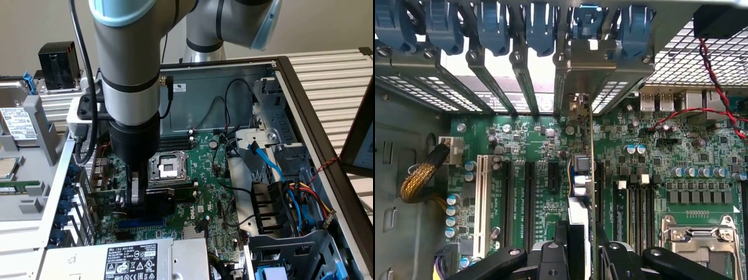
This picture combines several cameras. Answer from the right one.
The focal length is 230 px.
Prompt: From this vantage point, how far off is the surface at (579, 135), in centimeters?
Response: 21.7

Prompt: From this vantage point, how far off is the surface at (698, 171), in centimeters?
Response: 21.7

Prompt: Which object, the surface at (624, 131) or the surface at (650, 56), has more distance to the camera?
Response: surface at (624, 131)

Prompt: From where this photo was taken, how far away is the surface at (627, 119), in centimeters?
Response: 21.9

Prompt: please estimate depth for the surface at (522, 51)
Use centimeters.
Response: 10.5

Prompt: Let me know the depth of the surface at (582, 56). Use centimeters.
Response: 10.9

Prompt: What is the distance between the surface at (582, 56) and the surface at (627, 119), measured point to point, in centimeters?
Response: 12.4

